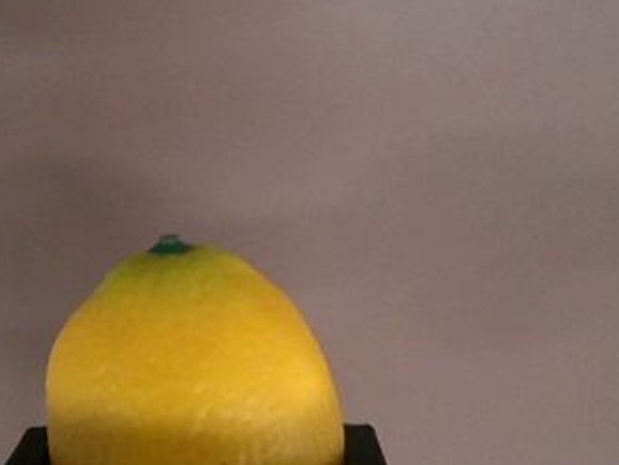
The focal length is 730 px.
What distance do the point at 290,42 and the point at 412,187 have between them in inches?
2.64

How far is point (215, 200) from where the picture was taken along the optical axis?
25.2cm

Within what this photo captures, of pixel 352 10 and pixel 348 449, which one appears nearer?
pixel 348 449

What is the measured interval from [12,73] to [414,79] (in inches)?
5.22

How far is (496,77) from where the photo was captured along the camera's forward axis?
0.245 m

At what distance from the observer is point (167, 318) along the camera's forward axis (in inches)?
5.41

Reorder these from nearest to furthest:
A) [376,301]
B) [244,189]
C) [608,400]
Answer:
[244,189]
[376,301]
[608,400]

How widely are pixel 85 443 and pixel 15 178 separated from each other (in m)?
0.136

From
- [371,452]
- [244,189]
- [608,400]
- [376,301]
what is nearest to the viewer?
[371,452]

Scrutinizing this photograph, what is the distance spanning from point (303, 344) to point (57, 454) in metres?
0.053

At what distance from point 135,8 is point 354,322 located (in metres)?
0.138

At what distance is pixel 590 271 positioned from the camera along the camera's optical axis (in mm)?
279

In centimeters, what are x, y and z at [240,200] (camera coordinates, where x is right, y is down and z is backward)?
(-2.5, -1.1, -25.3)

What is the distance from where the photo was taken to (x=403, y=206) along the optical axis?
0.260m

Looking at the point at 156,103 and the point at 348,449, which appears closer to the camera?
the point at 348,449

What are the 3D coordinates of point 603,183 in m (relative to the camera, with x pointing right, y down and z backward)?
(0.104, -0.018, -0.265)

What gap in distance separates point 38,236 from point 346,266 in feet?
0.365

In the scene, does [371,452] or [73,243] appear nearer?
[371,452]

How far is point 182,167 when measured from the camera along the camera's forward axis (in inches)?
9.66

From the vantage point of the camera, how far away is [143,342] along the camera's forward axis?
135 millimetres

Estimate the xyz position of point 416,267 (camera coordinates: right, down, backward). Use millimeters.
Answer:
(38, 13, -271)

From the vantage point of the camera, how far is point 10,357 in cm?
26.9

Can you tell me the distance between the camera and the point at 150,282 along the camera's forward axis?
0.144 m
